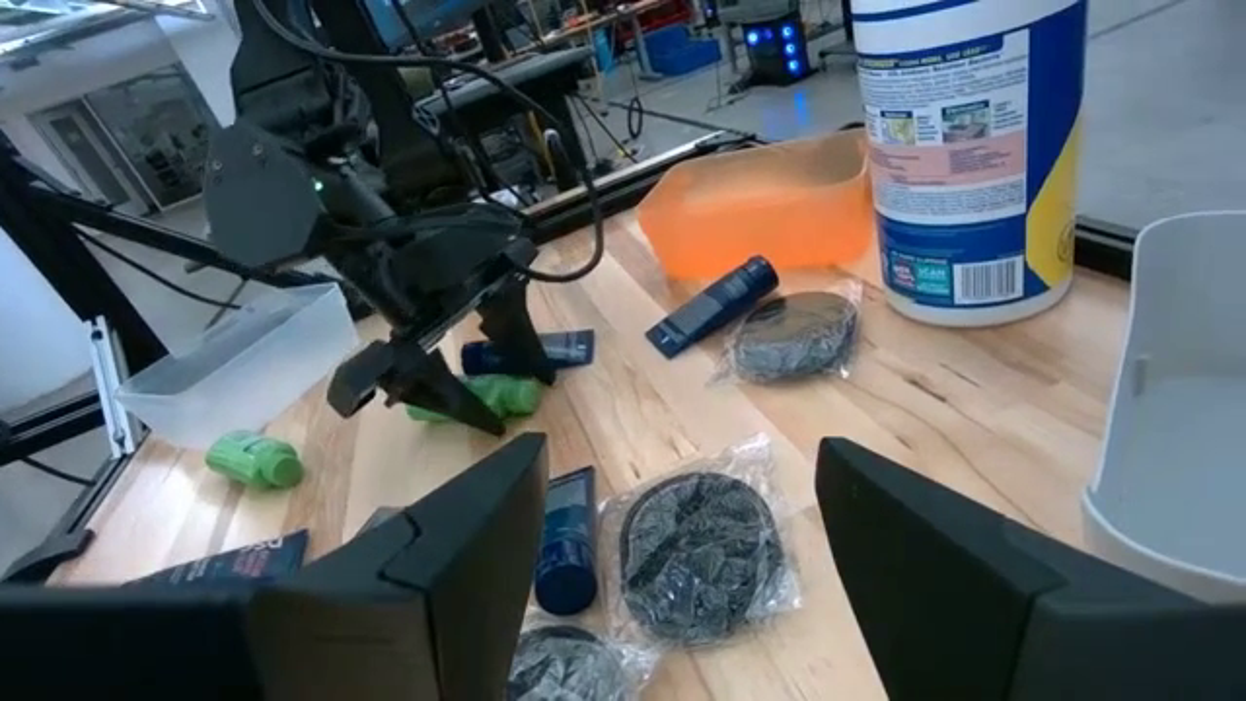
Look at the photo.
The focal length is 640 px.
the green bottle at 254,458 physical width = 3 cm.
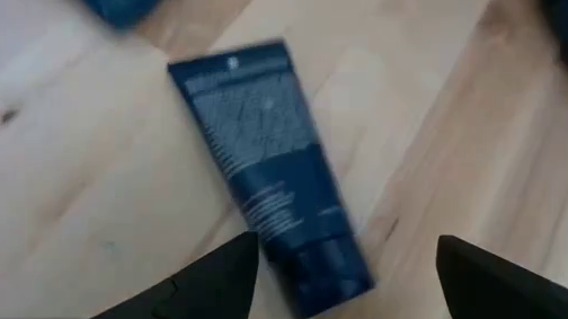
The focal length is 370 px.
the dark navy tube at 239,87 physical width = 3 cm.
